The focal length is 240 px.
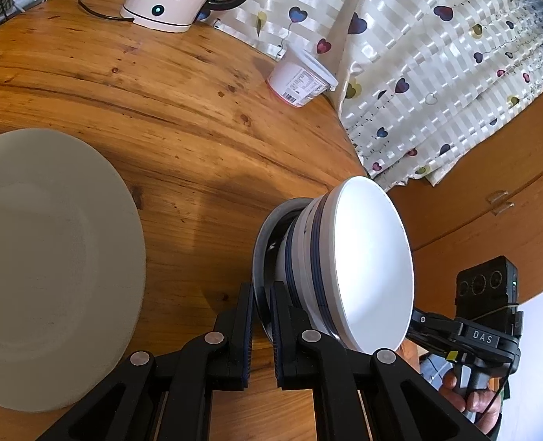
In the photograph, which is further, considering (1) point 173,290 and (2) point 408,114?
(2) point 408,114

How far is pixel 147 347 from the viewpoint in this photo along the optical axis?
11.4cm

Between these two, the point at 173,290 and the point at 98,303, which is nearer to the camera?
the point at 98,303

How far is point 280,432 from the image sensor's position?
0.434 feet

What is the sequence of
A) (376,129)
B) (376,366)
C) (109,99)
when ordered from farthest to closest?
(376,129) > (109,99) > (376,366)

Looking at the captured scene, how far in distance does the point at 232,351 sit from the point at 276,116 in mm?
346

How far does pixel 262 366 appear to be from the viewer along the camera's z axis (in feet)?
0.51

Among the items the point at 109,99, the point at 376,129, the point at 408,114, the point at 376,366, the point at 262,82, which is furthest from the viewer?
the point at 376,129

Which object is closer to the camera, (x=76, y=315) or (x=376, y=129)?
(x=76, y=315)

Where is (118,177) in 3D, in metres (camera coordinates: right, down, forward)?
(-0.086, -0.025, 0.114)

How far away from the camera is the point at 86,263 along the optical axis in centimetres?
9.2

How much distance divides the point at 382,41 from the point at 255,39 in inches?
12.46

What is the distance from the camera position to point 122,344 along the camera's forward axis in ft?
0.27

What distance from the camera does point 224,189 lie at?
21.0 cm

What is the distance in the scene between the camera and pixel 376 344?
114 mm

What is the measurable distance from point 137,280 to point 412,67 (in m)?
0.79

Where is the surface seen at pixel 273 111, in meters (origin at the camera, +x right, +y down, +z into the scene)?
(0.005, -0.172, 0.352)

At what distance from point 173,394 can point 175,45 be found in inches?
16.20

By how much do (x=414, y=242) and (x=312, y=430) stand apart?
0.99 m

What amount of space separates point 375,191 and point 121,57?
30.7 cm

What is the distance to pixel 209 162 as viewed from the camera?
214 mm

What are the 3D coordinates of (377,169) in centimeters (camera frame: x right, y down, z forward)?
(46.7, -22.6, 97.5)

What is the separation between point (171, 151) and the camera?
0.19 metres
